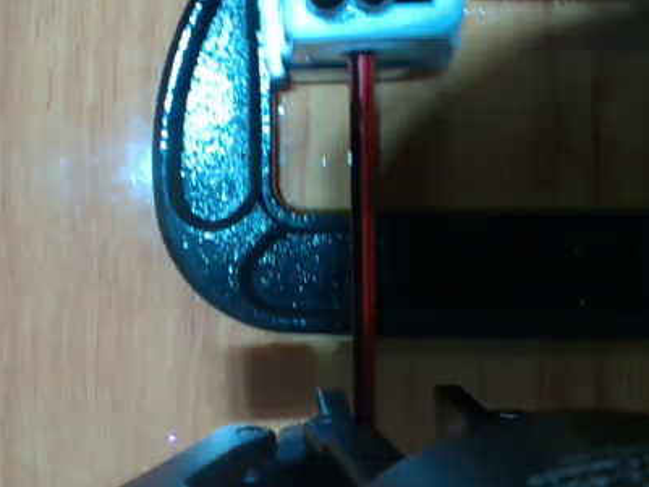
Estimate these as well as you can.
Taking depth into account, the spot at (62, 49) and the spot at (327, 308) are 135 millimeters apart.
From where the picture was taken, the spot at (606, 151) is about 278 millimeters away.
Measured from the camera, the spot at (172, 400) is 274 millimeters away.
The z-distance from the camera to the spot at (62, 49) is 261 millimeters.
